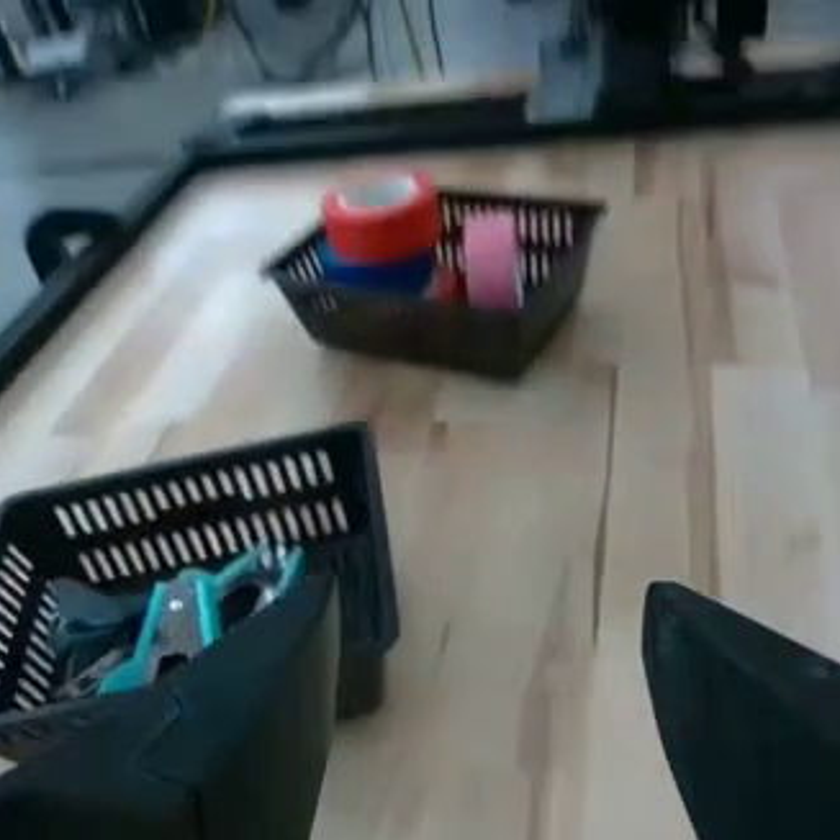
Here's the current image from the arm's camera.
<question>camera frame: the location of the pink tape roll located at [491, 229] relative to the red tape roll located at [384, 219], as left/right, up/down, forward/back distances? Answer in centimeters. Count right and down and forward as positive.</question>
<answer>(+5.4, +1.2, -2.1)</answer>
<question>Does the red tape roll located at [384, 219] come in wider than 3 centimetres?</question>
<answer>yes</answer>
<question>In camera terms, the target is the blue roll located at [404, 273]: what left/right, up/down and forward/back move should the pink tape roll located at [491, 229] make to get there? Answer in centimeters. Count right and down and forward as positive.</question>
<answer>(-4.4, +1.5, +2.9)</answer>
